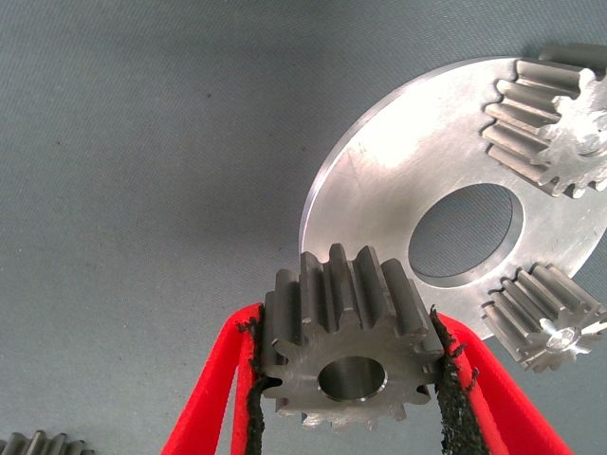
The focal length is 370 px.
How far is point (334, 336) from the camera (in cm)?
7.5
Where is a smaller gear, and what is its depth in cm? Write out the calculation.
Pixel: (542, 317)
Endpoints: (510, 353), (577, 285)
Size in pixels = sqrt((577 - 510)**2 + (353 - 285)**2) = 95 px
Physical size ~ 4.1 cm
Depth = focal length * physical size / size in pixels = 370 * 4.1 / 95 = 16.0 cm
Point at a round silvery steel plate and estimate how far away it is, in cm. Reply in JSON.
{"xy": [415, 149], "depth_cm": 13.1}
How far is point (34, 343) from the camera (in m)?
0.154
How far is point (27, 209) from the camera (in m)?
0.124
